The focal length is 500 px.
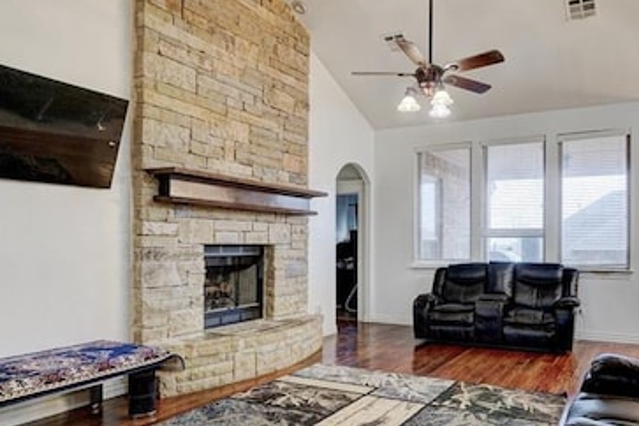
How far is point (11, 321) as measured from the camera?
3.46 meters

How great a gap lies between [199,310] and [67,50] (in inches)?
83.7

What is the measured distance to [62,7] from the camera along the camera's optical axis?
3843 mm

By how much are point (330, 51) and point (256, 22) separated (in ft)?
3.81

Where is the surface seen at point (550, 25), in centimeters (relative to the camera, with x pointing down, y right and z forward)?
(-188, 233, 486)

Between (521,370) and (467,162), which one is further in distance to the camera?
(467,162)

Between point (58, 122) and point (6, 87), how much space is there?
350mm

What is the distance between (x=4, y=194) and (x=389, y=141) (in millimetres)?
4834

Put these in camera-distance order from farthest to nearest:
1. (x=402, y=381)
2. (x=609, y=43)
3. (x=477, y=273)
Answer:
(x=477, y=273) → (x=609, y=43) → (x=402, y=381)

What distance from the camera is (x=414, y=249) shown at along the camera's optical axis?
685 cm

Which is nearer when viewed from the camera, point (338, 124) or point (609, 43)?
point (609, 43)

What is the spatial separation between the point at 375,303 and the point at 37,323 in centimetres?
446

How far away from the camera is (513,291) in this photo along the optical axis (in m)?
5.51

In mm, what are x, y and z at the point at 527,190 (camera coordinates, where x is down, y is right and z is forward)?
(-283, 2668, 6096)

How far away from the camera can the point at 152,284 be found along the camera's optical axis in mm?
4106

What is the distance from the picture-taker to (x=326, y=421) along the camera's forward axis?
3.14 meters

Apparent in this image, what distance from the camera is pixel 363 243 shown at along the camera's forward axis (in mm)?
7222

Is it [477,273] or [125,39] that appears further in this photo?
[477,273]

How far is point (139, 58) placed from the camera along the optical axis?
4194 mm

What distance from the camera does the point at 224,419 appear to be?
10.8 feet

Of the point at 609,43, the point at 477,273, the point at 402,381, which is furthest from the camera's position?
the point at 477,273

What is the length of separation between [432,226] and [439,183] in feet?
1.96

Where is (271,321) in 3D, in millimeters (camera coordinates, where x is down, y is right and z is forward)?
(1091, -440, 5088)
